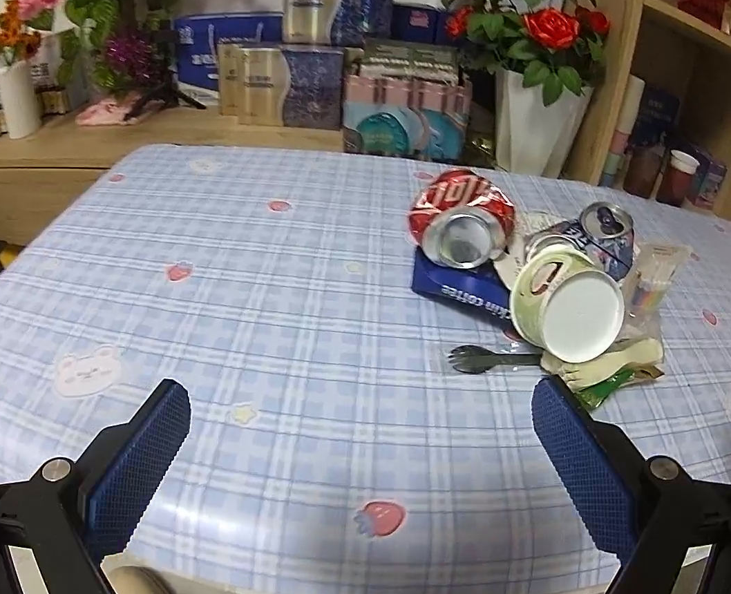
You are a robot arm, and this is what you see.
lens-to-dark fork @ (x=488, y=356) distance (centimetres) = 34.1
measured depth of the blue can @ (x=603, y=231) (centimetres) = 35.0
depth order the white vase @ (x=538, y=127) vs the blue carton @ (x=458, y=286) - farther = white vase
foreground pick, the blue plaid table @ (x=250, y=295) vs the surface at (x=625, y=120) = blue plaid table @ (x=250, y=295)
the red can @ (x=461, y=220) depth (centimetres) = 33.1
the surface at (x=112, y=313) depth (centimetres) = 33.6
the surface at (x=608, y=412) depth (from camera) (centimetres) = 30.4
